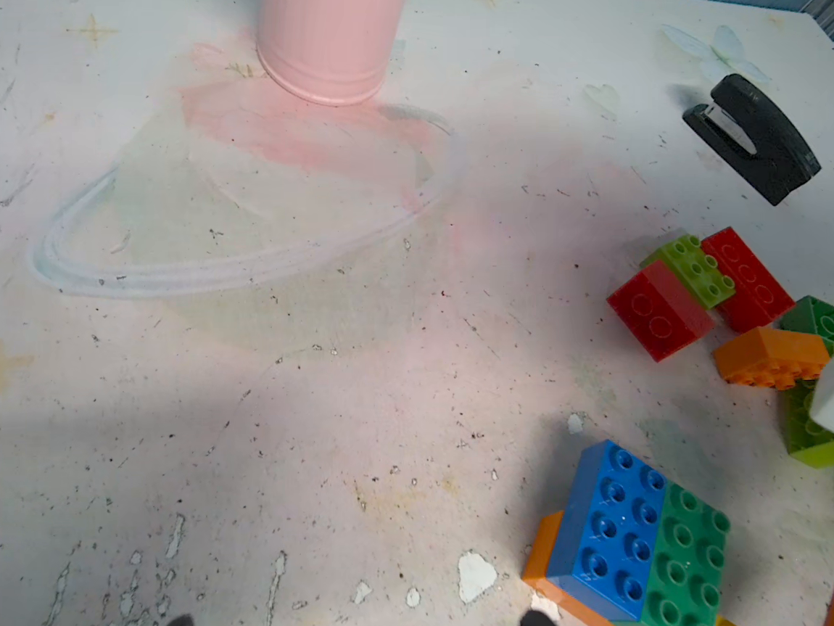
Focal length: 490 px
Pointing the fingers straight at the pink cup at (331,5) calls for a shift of 1 centimeter to the left and 12 centimeters up.
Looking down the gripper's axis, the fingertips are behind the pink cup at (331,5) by 27 centimeters.
